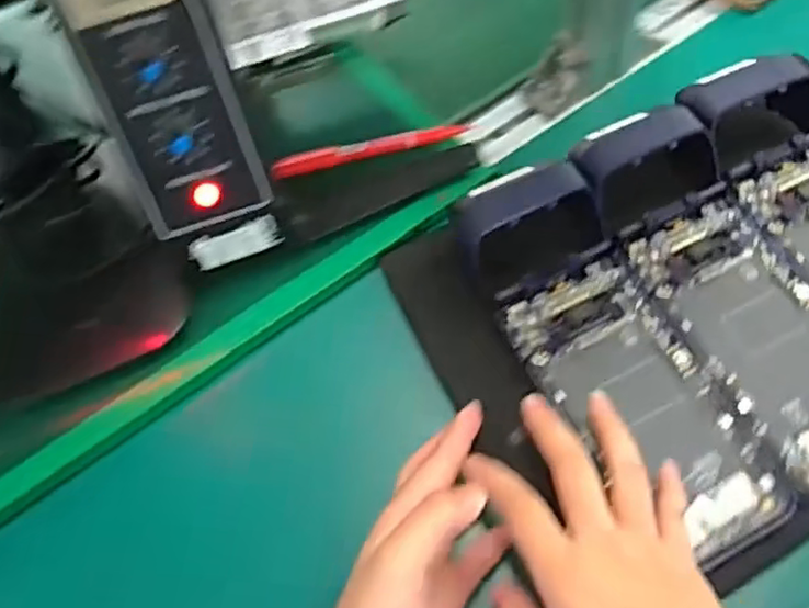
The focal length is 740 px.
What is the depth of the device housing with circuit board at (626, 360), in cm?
39.8
